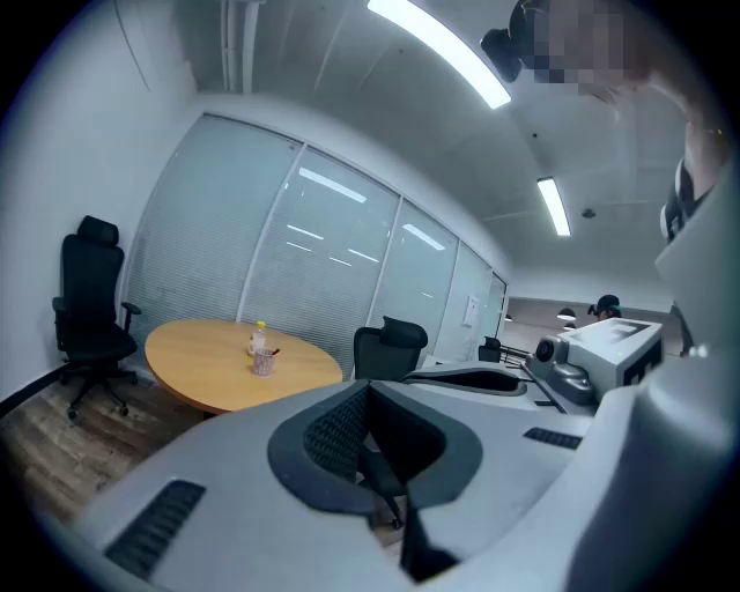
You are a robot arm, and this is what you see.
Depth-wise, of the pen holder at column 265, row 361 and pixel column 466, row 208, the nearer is the pen holder at column 265, row 361.
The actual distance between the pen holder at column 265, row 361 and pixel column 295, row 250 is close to 98 cm.
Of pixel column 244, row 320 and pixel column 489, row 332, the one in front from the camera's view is pixel column 244, row 320.
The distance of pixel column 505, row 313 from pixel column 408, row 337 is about 343 cm.
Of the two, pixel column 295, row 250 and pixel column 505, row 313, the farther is pixel column 505, row 313.
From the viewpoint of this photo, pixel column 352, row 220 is 153 cm away.
